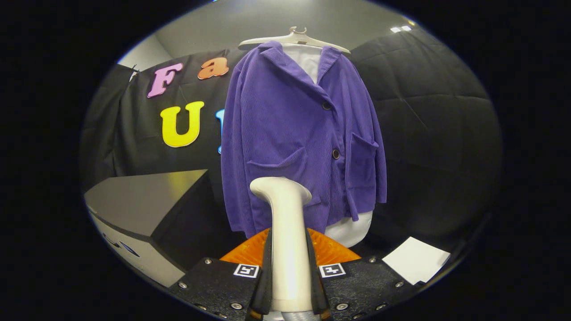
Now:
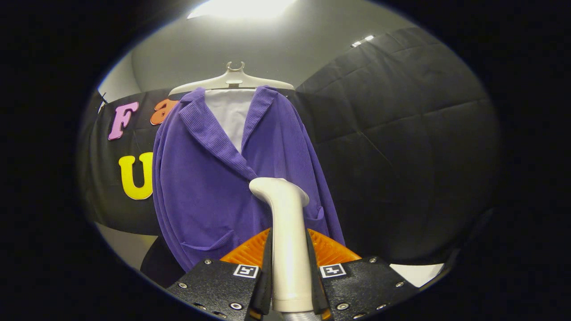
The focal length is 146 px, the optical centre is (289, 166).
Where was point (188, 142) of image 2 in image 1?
[270, 74]
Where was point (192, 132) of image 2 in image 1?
[278, 65]
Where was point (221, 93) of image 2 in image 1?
[294, 46]
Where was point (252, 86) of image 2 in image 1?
[317, 45]
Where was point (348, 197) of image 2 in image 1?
[386, 157]
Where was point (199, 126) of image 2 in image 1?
[283, 62]
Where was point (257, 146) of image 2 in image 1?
[329, 84]
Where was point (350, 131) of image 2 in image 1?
[394, 97]
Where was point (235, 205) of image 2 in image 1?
[309, 124]
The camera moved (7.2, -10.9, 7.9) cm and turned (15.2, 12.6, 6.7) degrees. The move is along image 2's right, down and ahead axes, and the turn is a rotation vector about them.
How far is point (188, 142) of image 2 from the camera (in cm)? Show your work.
In image 1: (270, 74)
Lens distortion: too large to triangulate
Depth: about 24.8 cm
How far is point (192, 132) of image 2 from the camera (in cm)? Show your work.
In image 1: (278, 65)
Lens distortion: too large to triangulate
Depth: about 24.0 cm
